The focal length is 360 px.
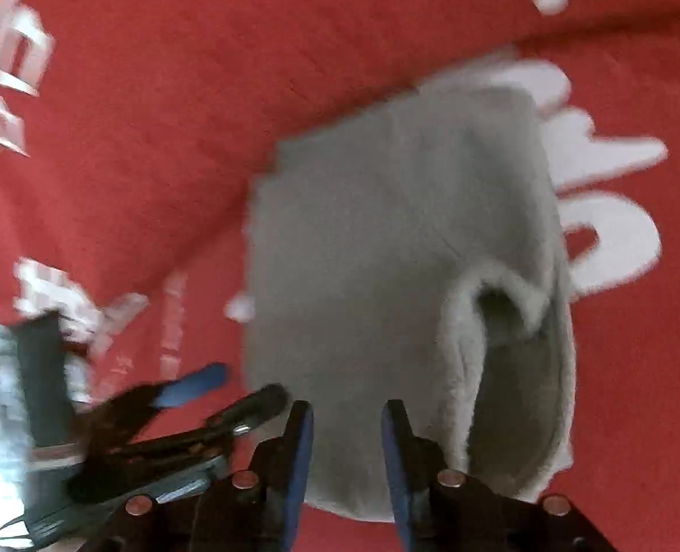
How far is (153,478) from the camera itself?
0.133m

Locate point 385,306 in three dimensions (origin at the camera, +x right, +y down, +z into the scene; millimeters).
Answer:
(26, 17, 199)

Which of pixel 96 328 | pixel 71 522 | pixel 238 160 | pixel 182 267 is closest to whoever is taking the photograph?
pixel 71 522

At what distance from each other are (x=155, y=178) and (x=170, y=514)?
34.3 cm

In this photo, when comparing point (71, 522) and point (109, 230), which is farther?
point (109, 230)

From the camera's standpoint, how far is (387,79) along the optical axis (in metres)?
0.266

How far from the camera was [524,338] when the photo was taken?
152 millimetres

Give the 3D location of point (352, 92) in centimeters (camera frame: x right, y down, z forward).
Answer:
(1.0, -15.7, 27.5)

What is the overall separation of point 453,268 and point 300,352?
111mm

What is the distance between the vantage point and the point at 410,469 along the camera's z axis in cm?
7.9

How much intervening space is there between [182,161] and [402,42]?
0.227 m

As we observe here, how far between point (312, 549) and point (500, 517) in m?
0.246

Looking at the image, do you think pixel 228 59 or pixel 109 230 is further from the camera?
pixel 109 230

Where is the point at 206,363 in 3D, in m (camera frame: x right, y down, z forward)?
(-0.162, 0.103, 0.401)

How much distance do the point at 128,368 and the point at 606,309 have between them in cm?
74.2

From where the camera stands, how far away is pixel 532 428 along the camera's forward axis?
141 millimetres

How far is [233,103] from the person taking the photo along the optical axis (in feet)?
0.864

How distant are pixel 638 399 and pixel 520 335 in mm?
80

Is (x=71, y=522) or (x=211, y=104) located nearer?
(x=71, y=522)

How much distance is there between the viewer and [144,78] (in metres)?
0.227

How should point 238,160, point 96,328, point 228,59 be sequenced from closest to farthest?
1. point 228,59
2. point 238,160
3. point 96,328

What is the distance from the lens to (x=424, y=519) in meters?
0.065

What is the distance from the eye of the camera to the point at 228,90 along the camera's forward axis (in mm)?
251
